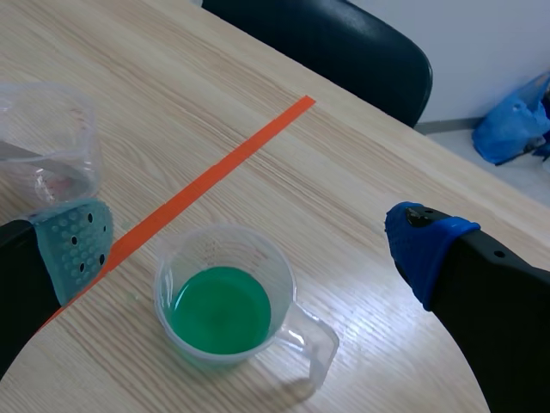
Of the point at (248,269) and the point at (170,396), the point at (248,269) is higher.
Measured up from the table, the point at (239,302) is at 0.016m.
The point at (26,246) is 0.220m above the table.
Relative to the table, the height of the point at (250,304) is 0.018m.
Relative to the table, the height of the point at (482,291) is 0.237m.
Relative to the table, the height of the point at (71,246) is 0.209m.
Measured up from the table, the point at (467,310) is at 0.229m.
